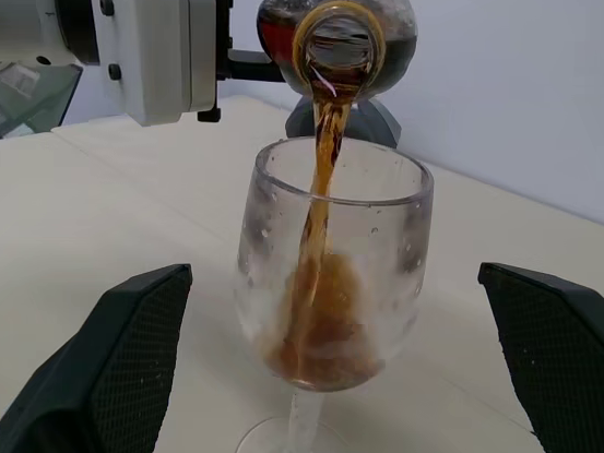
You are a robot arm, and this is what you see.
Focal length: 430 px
How far does the camera sit from the spot at pixel (x=542, y=415)?
0.078 metres
Given the spot at pixel (x=167, y=190) and the spot at pixel (x=116, y=362), return the one farther from the camera.
The spot at pixel (x=167, y=190)
What is the depth value of the spot at pixel (x=184, y=27)?
0.149 metres
distance from camera to the spot at pixel (x=556, y=414)?
0.074 metres
Between the spot at pixel (x=323, y=376) and the spot at pixel (x=512, y=294), which is nearer the lens?
The spot at pixel (x=512, y=294)
Give the 3D distance separating the spot at pixel (x=323, y=376) and the spot at pixel (x=116, y=362).
0.102 metres
What distance is there between the spot at pixel (x=556, y=414) and the spot at pixel (x=542, y=415)?
0.005 metres
How far off is the spot at pixel (x=512, y=294) from the spot at pixel (x=167, y=190)?
0.447 metres
